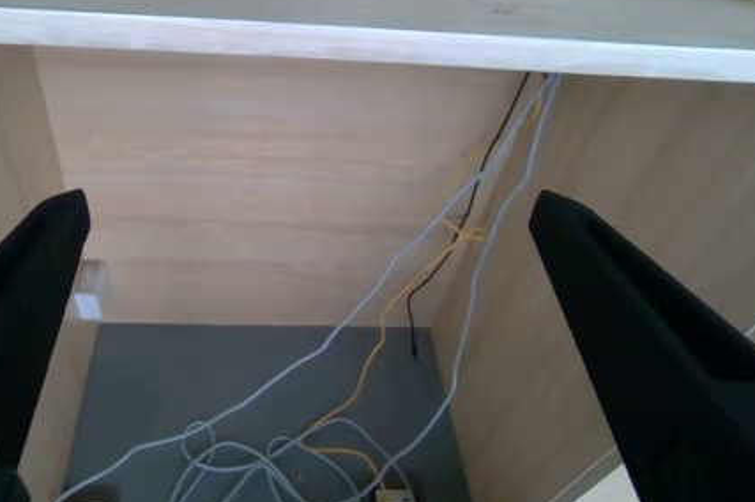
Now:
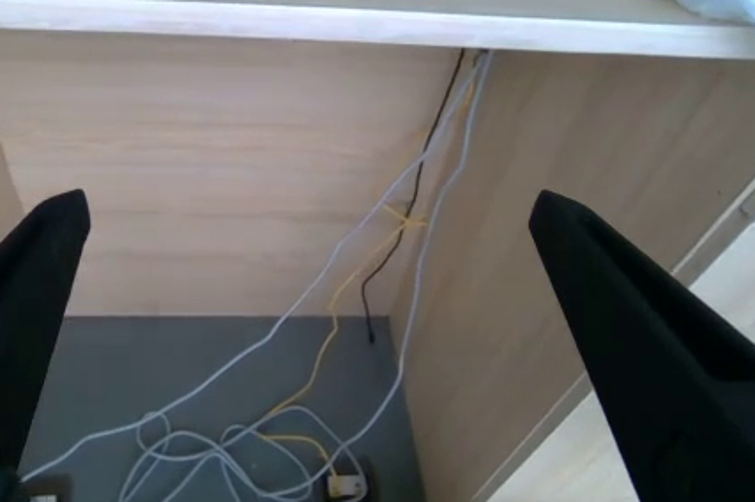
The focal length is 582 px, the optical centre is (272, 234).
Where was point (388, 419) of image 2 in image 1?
[437, 434]
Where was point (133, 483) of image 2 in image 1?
[180, 494]
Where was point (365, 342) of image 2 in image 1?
[408, 354]
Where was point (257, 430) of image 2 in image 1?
[302, 442]
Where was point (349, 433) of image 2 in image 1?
[397, 447]
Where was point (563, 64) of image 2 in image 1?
[649, 84]
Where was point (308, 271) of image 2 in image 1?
[354, 282]
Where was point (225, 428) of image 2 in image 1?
[270, 440]
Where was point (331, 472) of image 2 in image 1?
[380, 487]
